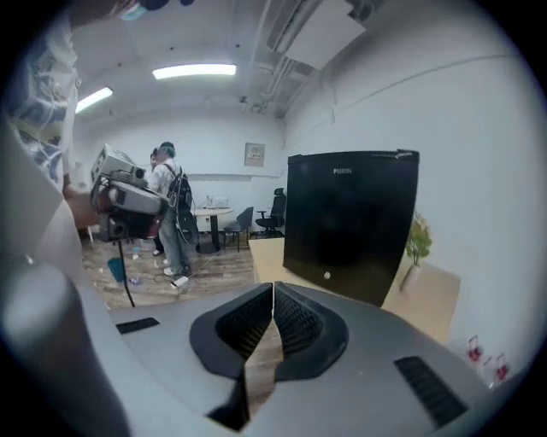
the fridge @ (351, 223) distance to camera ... 33 centimetres.
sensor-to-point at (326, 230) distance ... 39 centimetres.
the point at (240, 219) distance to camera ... 214 centimetres.
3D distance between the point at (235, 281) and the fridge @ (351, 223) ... 156 centimetres.
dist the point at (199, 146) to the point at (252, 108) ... 150 centimetres.
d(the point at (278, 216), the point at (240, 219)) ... 81 centimetres.
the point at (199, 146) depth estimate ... 244 centimetres.
